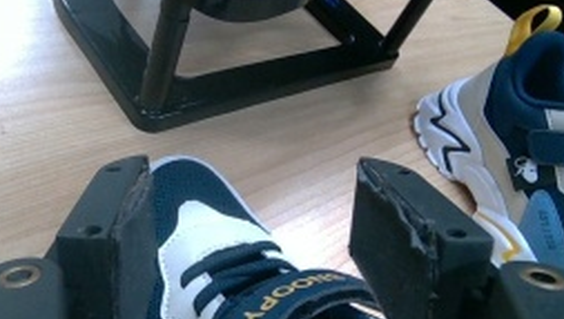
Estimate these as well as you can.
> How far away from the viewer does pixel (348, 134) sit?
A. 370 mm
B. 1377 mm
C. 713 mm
A. 370 mm
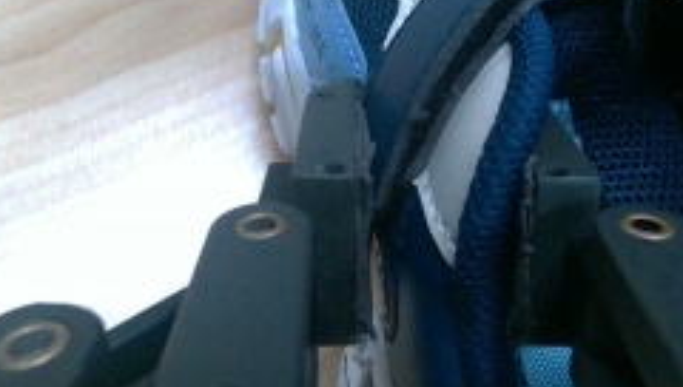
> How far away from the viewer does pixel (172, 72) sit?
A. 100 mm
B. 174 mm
B. 174 mm
